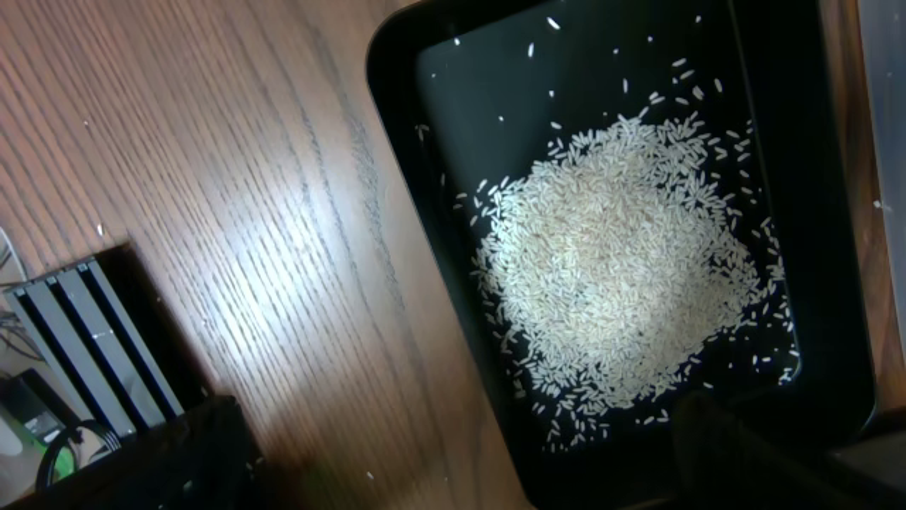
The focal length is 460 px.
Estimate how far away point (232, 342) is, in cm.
27.4
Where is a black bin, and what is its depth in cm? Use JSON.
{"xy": [440, 213], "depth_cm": 24.7}
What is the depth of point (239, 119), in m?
0.24
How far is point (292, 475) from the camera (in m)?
0.30
